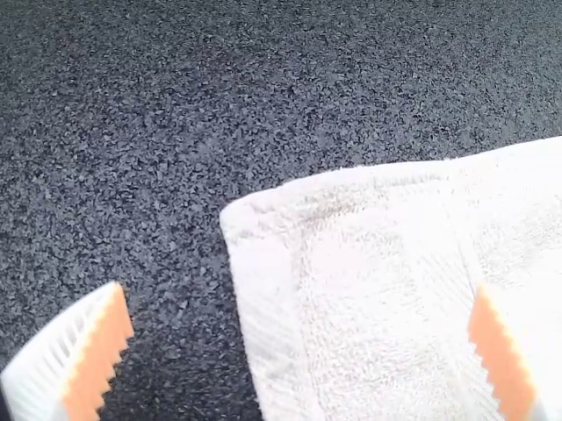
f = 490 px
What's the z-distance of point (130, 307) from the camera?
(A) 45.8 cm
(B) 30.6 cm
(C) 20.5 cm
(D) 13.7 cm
D
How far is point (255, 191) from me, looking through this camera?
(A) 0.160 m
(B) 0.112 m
A
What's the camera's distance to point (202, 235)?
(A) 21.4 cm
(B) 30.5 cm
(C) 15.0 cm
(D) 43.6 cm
C
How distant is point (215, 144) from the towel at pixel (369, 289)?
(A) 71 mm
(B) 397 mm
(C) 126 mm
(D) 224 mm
A
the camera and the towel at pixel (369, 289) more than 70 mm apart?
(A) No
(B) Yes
B
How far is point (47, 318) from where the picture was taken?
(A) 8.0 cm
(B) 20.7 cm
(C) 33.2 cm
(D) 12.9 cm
D
